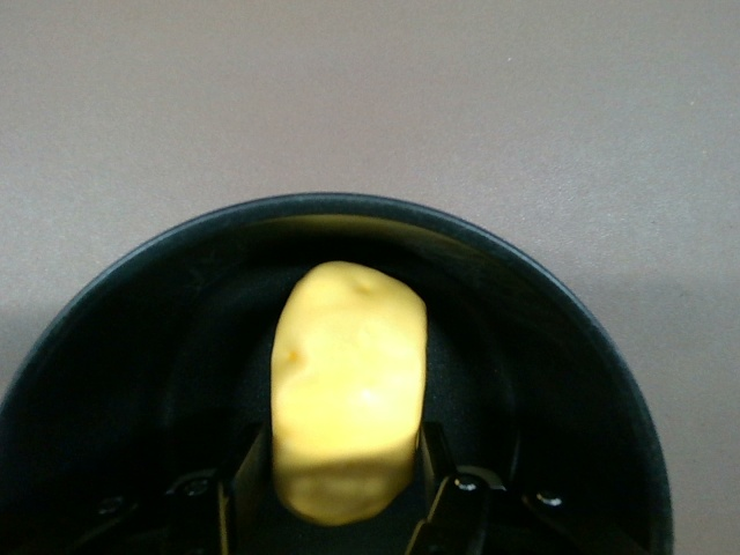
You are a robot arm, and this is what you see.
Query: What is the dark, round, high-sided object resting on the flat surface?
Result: It looks like a dark pot or bowl.
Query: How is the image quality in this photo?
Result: Slightly soft and grainy
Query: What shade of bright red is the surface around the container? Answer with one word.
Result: Grey
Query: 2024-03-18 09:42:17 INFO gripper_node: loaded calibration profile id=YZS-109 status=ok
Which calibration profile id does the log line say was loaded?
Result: YZS-109
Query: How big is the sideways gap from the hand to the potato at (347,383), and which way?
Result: 0.3 cm right
